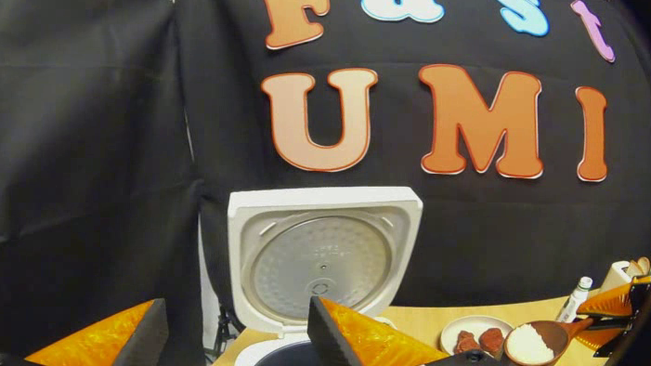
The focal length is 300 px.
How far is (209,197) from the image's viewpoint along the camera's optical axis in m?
0.984

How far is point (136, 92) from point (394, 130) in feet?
2.367

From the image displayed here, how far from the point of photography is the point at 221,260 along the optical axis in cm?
103.8

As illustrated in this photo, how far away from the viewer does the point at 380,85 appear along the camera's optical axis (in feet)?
2.458

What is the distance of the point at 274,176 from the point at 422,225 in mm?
470

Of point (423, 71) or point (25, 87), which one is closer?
point (25, 87)

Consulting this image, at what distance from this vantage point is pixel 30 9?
11.28 inches

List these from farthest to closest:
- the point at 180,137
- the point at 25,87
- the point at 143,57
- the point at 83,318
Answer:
the point at 180,137
the point at 143,57
the point at 83,318
the point at 25,87

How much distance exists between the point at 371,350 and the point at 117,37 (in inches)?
36.98

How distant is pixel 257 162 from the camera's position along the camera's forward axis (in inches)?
36.89

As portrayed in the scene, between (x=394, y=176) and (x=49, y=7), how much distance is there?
3.323ft

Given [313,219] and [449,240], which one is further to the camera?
[449,240]

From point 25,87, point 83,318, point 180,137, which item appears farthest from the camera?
point 180,137

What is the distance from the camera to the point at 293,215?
33.3 cm

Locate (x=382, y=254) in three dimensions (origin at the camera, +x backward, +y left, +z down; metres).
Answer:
(-0.379, -0.079, 0.105)

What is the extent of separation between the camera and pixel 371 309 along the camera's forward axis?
41.0 cm

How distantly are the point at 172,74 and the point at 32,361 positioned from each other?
1.029 metres

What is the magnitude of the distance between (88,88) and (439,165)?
90.0 centimetres

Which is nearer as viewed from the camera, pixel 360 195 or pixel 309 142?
pixel 360 195

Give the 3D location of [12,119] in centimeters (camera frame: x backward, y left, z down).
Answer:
(-30.2, 55.8, -14.4)

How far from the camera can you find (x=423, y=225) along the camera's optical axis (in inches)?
30.83

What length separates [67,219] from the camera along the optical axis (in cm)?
44.9

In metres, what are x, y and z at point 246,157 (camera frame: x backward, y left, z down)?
(-0.937, 0.255, -0.095)
